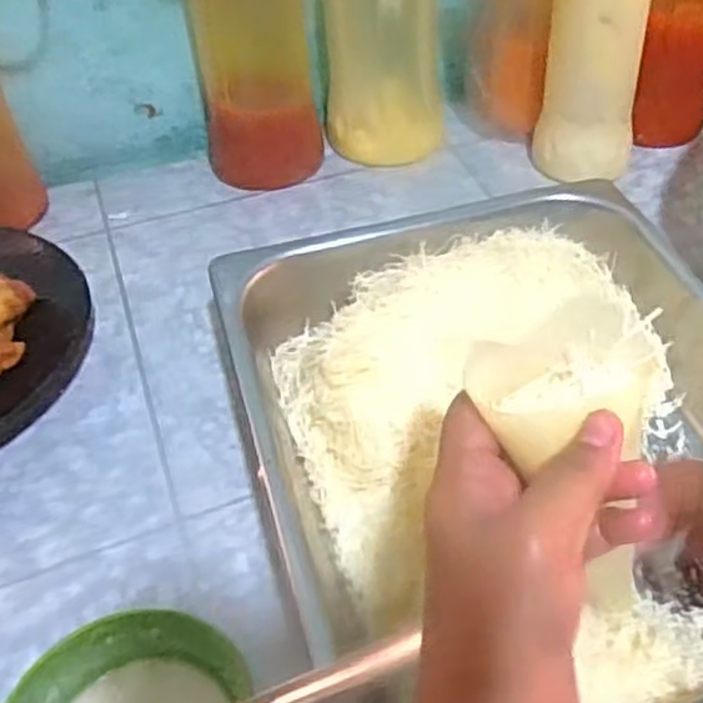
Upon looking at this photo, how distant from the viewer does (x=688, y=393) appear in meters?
0.463

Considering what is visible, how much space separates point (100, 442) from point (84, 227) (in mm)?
202

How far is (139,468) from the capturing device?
18.68 inches

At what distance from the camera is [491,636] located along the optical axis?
0.253 m

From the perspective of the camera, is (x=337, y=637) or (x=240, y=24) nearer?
(x=337, y=637)

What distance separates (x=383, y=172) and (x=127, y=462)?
31.4 centimetres

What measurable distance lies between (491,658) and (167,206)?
1.555 feet

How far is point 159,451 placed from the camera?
1.589ft

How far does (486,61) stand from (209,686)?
0.472 meters

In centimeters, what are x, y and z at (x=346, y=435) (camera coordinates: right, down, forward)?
(-0.2, 4.1, 43.5)

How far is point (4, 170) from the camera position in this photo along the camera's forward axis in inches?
24.35

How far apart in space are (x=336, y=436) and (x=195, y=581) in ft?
0.316

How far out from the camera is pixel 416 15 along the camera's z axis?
23.12 inches

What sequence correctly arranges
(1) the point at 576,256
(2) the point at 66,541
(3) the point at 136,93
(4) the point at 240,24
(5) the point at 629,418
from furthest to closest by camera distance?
(3) the point at 136,93 > (4) the point at 240,24 > (1) the point at 576,256 > (2) the point at 66,541 > (5) the point at 629,418

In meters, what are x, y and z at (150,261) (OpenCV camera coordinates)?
(-0.135, -0.062, 0.597)

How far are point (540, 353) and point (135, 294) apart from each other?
336 mm

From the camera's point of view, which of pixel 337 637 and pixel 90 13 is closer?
pixel 337 637

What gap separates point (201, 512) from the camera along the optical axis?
454 millimetres

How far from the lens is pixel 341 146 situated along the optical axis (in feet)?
2.184

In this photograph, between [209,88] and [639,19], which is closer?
[639,19]

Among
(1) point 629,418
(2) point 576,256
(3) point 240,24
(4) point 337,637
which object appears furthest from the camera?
(3) point 240,24

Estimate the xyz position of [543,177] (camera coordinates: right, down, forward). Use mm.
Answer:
(147, -133, 636)

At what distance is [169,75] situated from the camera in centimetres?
65.2
